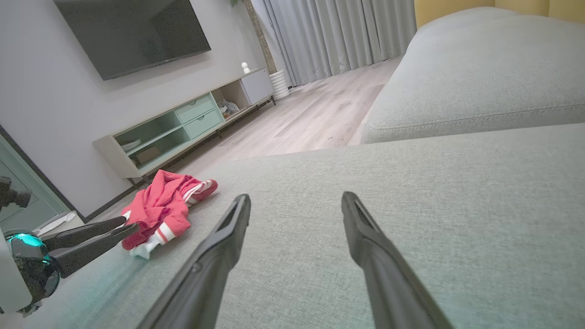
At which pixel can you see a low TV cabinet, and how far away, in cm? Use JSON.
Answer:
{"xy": [183, 128], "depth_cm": 202.2}

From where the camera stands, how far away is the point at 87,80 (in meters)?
1.722

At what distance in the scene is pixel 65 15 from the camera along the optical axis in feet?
5.008

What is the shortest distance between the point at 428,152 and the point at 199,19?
10.218ft

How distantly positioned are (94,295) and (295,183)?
0.289 m

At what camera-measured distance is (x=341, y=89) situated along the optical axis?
8.012 feet

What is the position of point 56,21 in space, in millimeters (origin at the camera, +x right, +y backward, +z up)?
(-1750, -1538, 1201)

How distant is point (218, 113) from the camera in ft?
7.534

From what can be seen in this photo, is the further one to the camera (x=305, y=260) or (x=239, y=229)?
(x=305, y=260)

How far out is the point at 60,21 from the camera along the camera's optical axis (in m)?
1.556

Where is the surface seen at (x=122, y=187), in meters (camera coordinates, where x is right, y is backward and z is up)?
(-1.478, -1.929, -0.030)

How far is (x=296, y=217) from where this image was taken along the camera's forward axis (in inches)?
9.39

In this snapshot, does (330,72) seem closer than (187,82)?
No

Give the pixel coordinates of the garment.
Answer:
(160, 206)

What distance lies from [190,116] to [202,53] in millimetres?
1001

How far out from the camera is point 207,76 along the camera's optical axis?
2.586 metres

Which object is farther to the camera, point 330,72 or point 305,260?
point 330,72

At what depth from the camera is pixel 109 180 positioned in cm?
185.6

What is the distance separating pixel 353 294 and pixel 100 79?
247.9 centimetres
